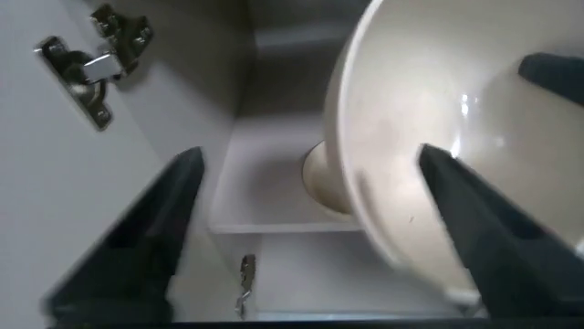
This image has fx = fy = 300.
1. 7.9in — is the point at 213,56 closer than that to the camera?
no
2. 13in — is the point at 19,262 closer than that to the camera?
yes
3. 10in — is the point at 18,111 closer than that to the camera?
yes
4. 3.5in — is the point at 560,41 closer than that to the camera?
no
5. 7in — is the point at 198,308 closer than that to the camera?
no
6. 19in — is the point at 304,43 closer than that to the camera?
no
